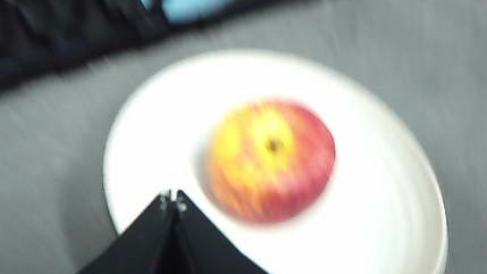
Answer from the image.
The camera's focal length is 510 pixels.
What depth does the camera see the plate near [367, 227] at? 31.2 centimetres.
Estimate the real-world distance between the plate near [367, 227] and the apple near [270, 158]. 8.6 centimetres.
Measure the width of the apple near [270, 158] from the image. 7.2 centimetres.
